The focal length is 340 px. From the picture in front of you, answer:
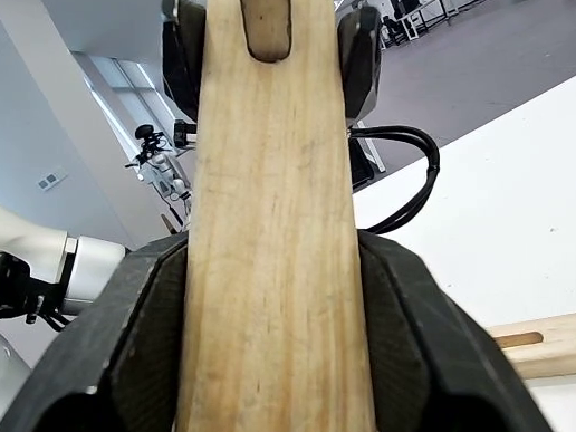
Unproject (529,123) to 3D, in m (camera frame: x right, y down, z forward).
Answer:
(0.385, -0.148, 0.558)

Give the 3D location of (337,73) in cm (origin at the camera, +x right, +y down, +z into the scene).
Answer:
(1.5, -4.2, 10.1)

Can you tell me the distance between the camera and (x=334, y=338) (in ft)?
0.24

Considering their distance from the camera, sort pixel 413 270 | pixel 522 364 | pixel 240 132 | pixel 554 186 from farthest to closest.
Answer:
pixel 554 186, pixel 522 364, pixel 240 132, pixel 413 270

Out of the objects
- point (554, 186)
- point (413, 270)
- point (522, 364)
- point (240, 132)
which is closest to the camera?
point (413, 270)

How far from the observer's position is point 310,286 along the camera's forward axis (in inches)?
3.13

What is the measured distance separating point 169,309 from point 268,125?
55 millimetres

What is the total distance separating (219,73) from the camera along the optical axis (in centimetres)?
10.0

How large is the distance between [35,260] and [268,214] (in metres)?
0.27

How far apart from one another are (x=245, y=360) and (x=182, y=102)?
82 mm

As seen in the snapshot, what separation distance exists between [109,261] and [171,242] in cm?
25.3

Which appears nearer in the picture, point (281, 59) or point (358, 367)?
point (358, 367)

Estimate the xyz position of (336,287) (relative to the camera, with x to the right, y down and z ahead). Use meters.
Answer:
(0.011, 0.017, 0.079)

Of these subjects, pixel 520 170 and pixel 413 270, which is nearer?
pixel 413 270

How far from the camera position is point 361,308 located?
7.8 centimetres

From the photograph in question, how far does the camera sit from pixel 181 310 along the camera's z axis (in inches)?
3.07

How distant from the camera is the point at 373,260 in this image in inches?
3.08

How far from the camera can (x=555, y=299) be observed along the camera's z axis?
11.33 inches

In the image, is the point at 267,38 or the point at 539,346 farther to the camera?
the point at 539,346

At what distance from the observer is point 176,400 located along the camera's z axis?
0.236 ft

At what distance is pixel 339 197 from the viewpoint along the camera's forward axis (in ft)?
0.29

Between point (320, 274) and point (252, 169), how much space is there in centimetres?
3.3
